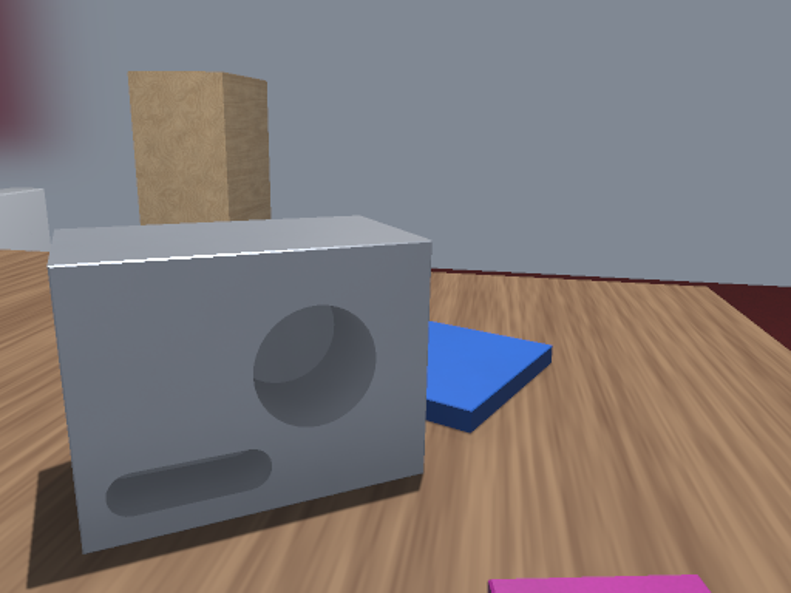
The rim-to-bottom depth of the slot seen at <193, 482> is 2.4cm.
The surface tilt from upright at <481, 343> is 90°.
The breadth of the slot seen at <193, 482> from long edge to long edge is 1.5cm.
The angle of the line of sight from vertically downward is 75°.
